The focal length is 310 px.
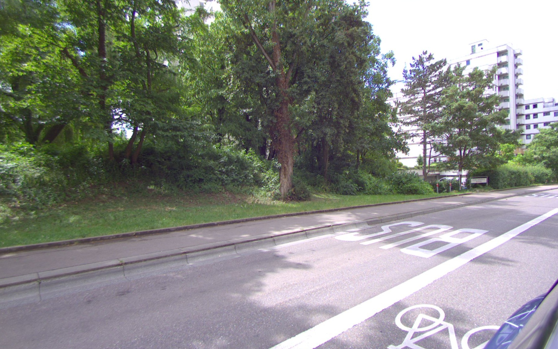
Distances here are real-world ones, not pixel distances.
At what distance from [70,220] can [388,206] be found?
10862 mm

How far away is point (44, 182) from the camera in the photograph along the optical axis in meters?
10.4

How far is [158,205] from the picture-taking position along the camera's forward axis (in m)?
10.6

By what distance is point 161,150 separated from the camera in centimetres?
1531

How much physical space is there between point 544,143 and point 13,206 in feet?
172

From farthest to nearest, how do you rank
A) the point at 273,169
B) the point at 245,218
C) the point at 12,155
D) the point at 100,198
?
the point at 273,169, the point at 12,155, the point at 100,198, the point at 245,218

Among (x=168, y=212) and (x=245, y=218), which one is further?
(x=168, y=212)

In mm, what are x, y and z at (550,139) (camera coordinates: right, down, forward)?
(34619, -4311, 39998)

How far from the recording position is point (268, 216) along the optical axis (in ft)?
29.2

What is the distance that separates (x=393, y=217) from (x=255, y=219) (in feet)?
15.0

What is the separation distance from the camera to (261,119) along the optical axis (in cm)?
1321

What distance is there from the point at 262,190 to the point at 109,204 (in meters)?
6.43

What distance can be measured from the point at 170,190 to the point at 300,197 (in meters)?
5.42

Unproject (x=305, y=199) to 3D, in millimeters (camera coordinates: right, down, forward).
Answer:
(1139, 1068, 13419)

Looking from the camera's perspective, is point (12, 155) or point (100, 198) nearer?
point (100, 198)

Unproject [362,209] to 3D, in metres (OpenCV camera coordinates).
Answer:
(3.00, 1.22, 11.11)

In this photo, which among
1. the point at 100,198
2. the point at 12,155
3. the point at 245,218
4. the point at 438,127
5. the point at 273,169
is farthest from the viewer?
the point at 438,127

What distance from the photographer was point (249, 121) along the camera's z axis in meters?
23.7

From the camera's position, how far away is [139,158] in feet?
46.2

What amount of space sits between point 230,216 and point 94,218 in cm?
383

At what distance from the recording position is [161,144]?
51.5 feet

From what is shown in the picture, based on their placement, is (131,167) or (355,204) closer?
(355,204)

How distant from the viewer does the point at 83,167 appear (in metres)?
12.0
